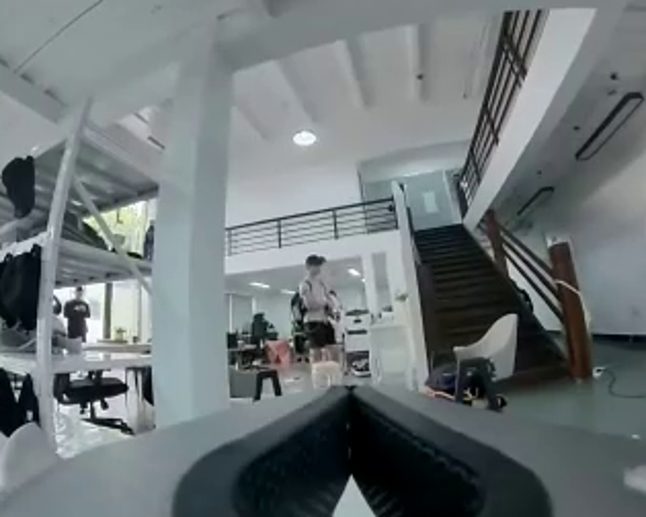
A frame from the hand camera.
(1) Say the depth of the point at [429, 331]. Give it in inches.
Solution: 105.7 in
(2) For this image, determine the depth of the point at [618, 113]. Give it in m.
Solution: 1.881 m
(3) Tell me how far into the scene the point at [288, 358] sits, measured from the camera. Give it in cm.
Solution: 668.0 cm
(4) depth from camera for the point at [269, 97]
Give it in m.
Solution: 5.991 m
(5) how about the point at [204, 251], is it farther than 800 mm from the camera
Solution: Yes
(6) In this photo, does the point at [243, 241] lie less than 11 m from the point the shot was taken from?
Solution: Yes
